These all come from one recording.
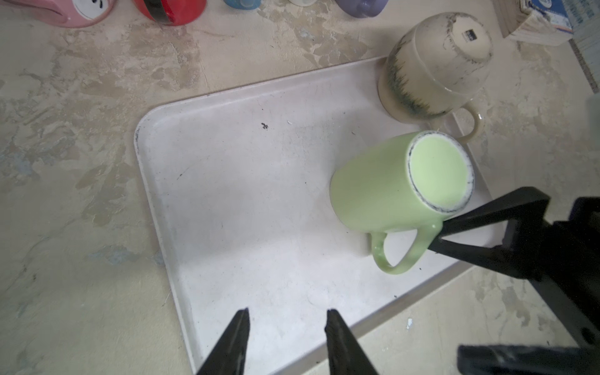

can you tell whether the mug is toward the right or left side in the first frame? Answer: right
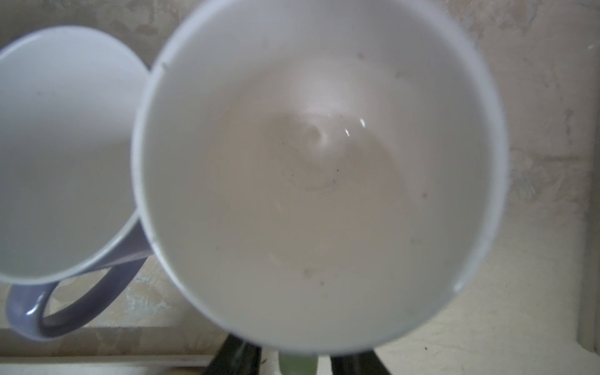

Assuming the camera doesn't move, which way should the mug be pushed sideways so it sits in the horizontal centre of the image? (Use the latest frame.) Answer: right
